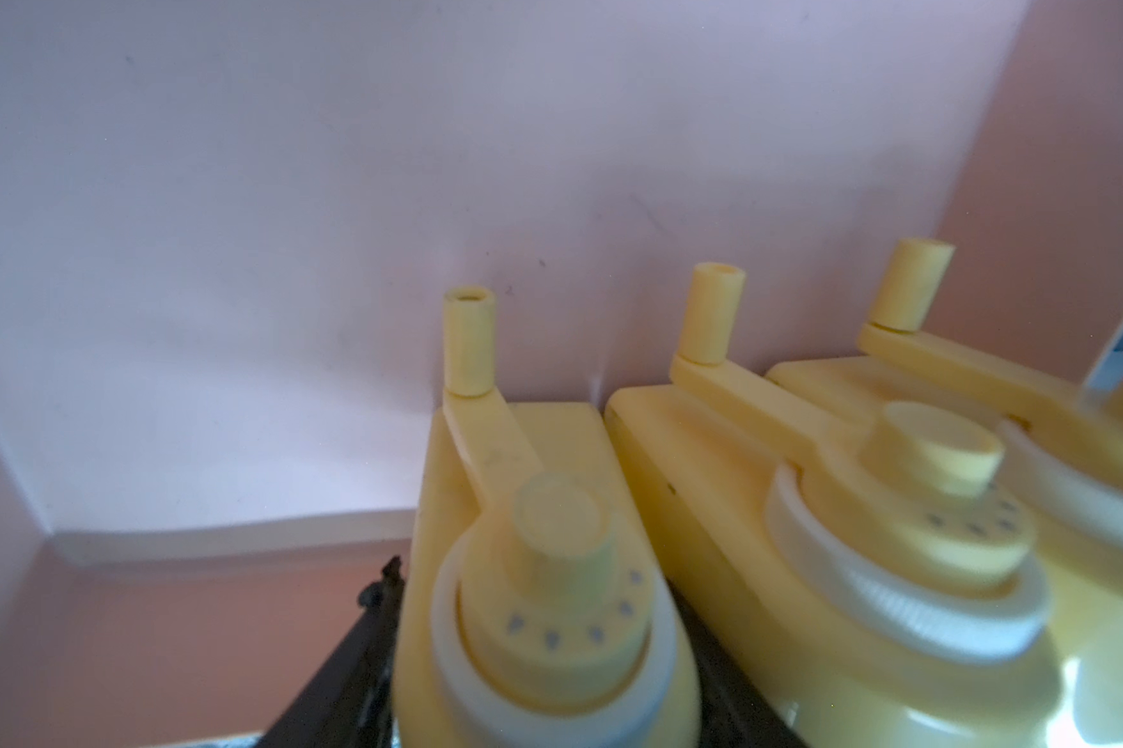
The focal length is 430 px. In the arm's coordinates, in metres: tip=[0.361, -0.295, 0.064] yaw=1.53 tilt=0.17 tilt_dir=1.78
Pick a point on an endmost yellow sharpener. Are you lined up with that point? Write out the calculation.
Endmost yellow sharpener: pixel (542, 647)
Going straight down, the gripper lands at: (509, 470)
Gap right in the picture ≈ -0.004 m
Gap up in the picture ≈ 0.034 m (measured in the arm's xy plane; from this camera angle, the point appears below the landing spot)
Picture right, in the arm's axes = (cos(yaw), sin(yaw)) = (cos(1.53), sin(1.53)) = (0.041, 0.999)
Picture up, in the arm's axes = (-sin(yaw), cos(yaw)) = (-0.999, 0.041)
Move = gap right · picture right + gap up · picture up = -0.004 · (0.041, 0.999) + 0.034 · (-0.999, 0.041) = (-0.034, -0.003) m
Target = tip + move = (0.361, -0.295) + (-0.034, -0.003) = (0.327, -0.298) m
Length of the move = √((-0.034)² + (-0.003)²) = 0.034 m
Lined up (within 0.02 m)? 0.034 ≥ 0.02, so no
